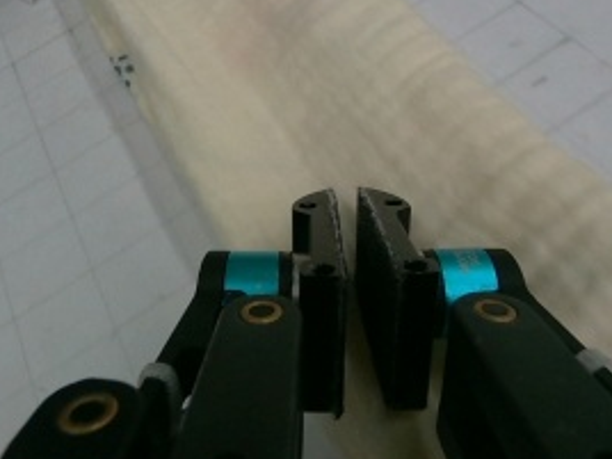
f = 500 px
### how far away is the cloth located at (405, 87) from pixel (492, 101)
0.9 inches.

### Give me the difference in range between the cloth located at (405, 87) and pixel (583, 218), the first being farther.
1.1 inches.

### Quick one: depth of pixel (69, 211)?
5.5 inches.

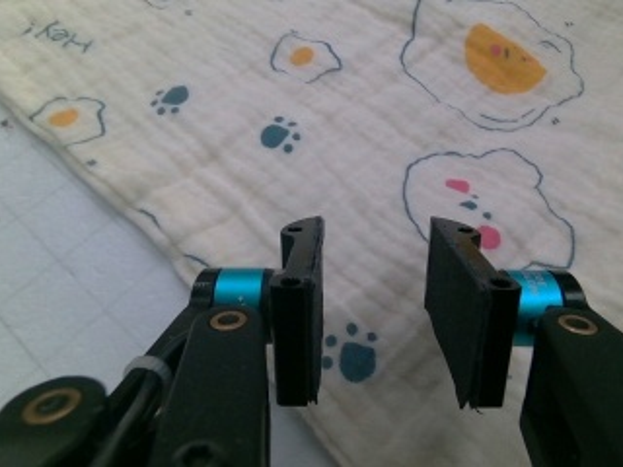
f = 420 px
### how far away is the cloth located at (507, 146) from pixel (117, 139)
5.6 inches.

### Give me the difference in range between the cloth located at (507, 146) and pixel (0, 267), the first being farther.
0.9 inches.

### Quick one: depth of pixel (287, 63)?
7.0 inches.

